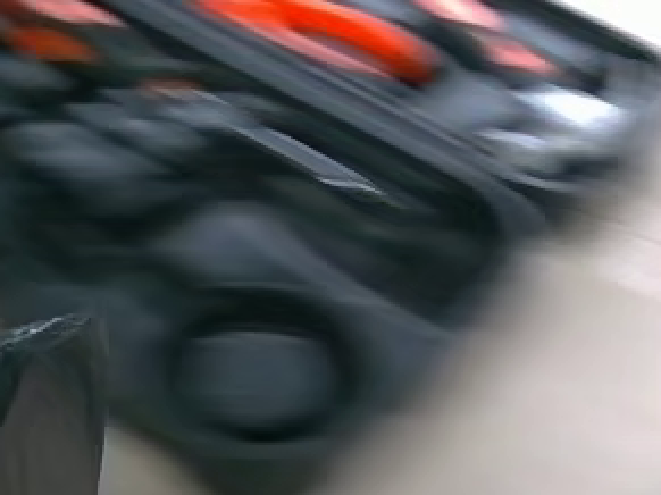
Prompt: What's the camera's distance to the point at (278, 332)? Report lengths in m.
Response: 0.239 m

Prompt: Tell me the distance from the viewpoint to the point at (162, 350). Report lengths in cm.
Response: 22.9 cm

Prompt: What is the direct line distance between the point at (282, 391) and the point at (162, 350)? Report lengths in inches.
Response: 1.3 in

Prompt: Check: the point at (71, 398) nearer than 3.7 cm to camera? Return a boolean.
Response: false

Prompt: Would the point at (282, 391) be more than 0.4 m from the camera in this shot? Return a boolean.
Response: false

